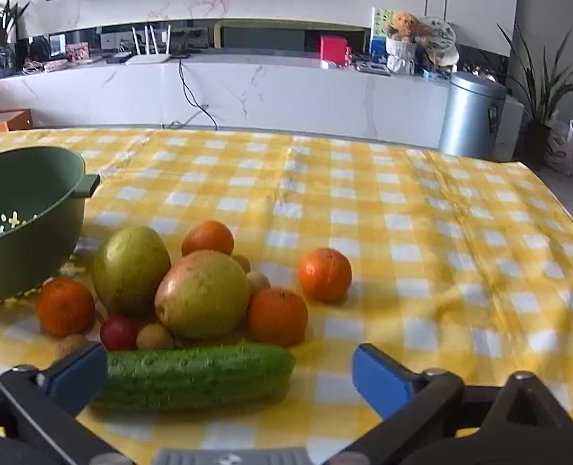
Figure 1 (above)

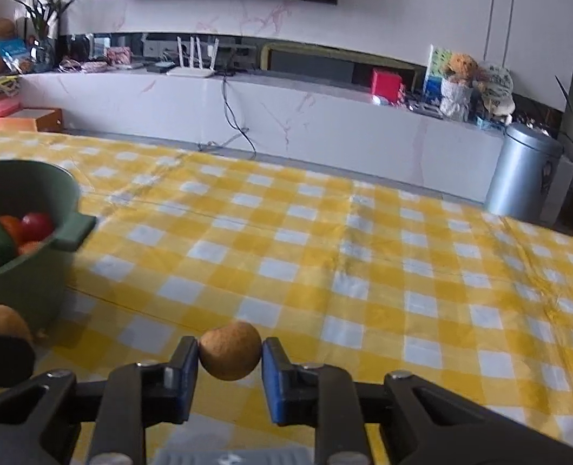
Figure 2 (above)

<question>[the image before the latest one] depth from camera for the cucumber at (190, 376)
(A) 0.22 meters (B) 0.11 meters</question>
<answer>(A)</answer>
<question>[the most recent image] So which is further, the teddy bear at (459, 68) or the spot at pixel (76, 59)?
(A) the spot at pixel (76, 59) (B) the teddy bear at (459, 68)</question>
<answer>(A)</answer>
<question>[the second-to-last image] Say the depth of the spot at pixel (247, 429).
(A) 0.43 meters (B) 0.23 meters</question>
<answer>(B)</answer>
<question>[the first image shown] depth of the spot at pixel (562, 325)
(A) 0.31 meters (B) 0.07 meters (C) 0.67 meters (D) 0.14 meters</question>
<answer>(A)</answer>
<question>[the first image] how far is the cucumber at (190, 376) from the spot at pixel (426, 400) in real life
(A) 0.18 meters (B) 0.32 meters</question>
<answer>(A)</answer>
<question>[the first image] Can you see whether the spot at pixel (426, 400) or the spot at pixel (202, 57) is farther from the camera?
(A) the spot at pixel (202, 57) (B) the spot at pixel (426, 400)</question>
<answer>(A)</answer>
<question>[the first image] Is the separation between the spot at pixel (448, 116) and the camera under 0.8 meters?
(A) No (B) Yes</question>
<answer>(A)</answer>
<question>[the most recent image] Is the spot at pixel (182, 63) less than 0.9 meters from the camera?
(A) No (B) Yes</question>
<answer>(A)</answer>
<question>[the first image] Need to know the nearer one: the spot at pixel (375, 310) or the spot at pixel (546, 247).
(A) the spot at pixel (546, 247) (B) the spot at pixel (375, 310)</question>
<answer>(B)</answer>
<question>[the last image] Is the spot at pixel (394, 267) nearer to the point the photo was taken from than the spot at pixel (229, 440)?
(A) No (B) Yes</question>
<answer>(A)</answer>
